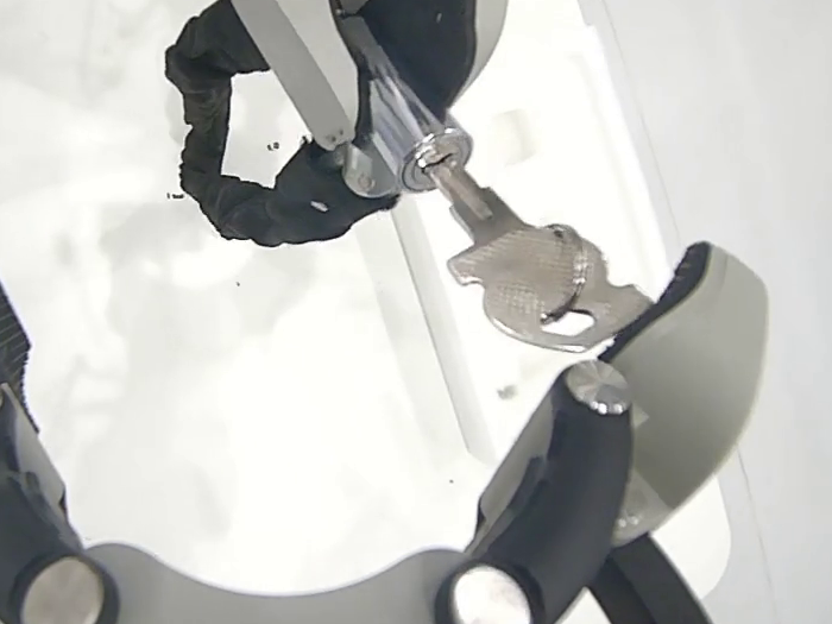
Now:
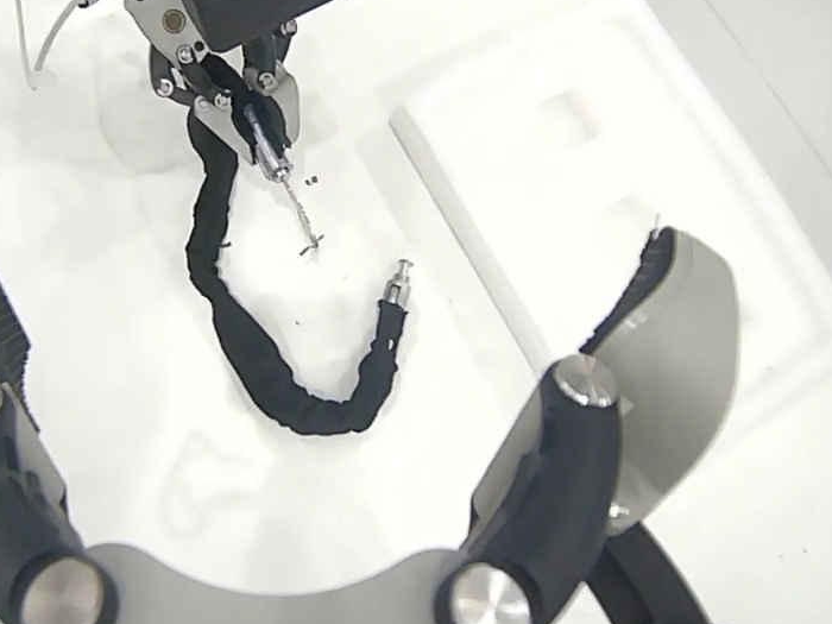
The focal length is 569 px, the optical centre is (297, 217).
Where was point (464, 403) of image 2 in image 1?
[376, 373]
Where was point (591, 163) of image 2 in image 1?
[525, 180]
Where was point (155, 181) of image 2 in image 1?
[112, 115]
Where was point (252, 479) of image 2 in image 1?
[174, 424]
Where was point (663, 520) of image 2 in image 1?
hidden
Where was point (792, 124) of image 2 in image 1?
[653, 147]
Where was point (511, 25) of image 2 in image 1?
hidden
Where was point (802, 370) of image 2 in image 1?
hidden
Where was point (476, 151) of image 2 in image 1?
hidden
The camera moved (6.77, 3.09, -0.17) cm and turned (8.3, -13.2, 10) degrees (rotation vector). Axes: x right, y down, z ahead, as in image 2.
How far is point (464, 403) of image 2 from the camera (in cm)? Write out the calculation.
In image 1: (376, 373)
Lens distortion: small
Without the rotation = (376, 373) rotated by (-8.3, 13.2, -10) degrees = (562, 450)
Shift in x = 562 - 464 = 98 px
Pixels from centre = 562 - 297 = 265 px
Depth = (focal length * move right - pixels from centre * move ahead) / shift = (569 * 6.77 - 265 * (-0.17)) / 98 = (3852.13 - (-45.05)) / 98 = 3897.18 / 98 = 39.8 cm
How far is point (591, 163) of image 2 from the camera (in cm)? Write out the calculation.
In image 1: (525, 180)
Lens distortion: small
Without the rotation = (525, 180) rotated by (-8.3, 13.2, -10) degrees = (690, 207)
Shift in x = 690 - 591 = 99 px
Pixels from centre = 690 - 297 = 393 px
Depth = (focal length * move right - pixels from centre * move ahead) / shift = (569 * 6.77 - 393 * (-0.17)) / 99 = (3852.13 - (-66.81)) / 99 = 3918.94 / 99 = 39.6 cm
